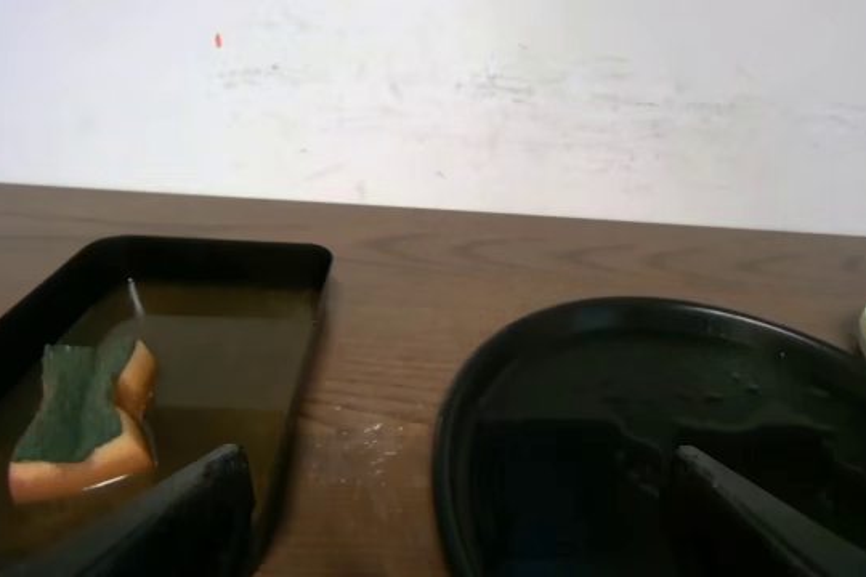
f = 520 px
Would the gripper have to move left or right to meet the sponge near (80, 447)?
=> left
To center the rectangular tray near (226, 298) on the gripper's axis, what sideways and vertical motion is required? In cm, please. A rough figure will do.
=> left 18 cm; down 12 cm
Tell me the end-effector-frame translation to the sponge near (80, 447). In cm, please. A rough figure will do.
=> left 19 cm; down 11 cm; forward 12 cm
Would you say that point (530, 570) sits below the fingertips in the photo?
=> yes
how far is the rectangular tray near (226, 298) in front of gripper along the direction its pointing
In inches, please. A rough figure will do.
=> 12 in
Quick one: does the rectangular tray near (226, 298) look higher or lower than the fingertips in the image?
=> higher
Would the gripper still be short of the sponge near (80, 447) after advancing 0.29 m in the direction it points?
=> no
